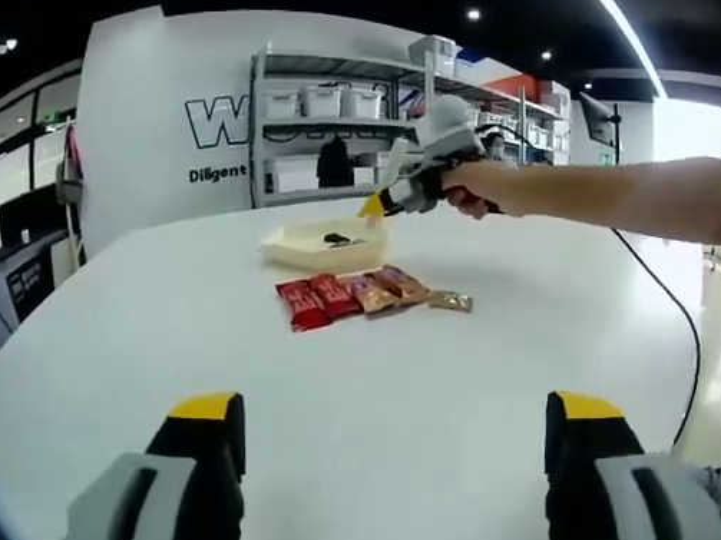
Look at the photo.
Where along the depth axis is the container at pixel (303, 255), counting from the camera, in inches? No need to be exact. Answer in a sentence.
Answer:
The container at pixel (303, 255) lies at roughly 17in from the camera.
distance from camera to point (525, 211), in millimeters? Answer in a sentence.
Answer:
Along the camera's viewing axis, point (525, 211) is 293mm out.
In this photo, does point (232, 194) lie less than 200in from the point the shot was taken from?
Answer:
Yes.
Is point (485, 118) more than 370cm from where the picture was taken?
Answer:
No.
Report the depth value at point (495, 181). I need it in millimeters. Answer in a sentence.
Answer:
Looking through the camera, point (495, 181) is about 293mm away.
